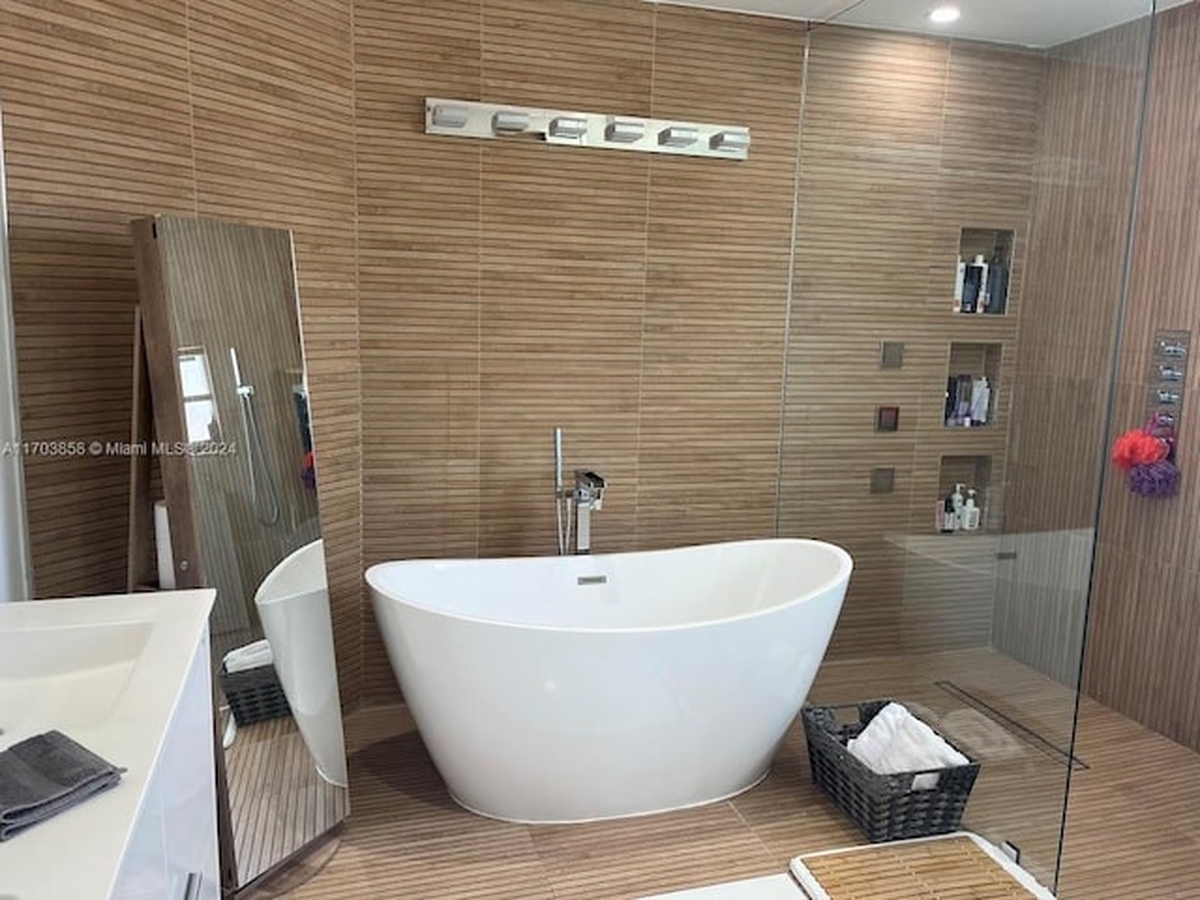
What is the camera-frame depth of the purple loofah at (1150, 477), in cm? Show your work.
Edge pixels: (1127, 479), (1179, 479)
Actual size parallel to the image plane ≈ 20.2 cm
Size in pixels = 1179 - 1127 = 52 px
Focal length ≈ 890 px
Depth = focal length * actual size / size in pixels = 890 * 20.2 / 52 = 345.7 cm
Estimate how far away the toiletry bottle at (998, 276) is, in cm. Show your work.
Edge pixels: (1000, 245), (996, 314)
Actual size parallel to the image plane ≈ 24.3 cm
Size in pixels = sqrt((1000 - 996)^2 + (314 - 245)^2) = 69 px
Depth = focal length * actual size / size in pixels = 890 * 24.3 / 69 = 313.4 cm
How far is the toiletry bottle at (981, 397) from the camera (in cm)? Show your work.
Edge pixels: (983, 376), (978, 425)
Actual size parallel to the image plane ≈ 17.6 cm
Size in pixels = sqrt((983 - 978)^2 + (425 - 376)^2) = 49 px
Depth = focal length * actual size / size in pixels = 890 * 17.6 / 49 = 319.7 cm
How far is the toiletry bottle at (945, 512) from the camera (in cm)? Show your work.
Edge pixels: (948, 495), (948, 533)
Actual size parallel to the image plane ≈ 14.0 cm
Size in pixels = 533 - 495 = 38 px
Depth = focal length * actual size / size in pixels = 890 * 14.0 / 38 = 327.9 cm
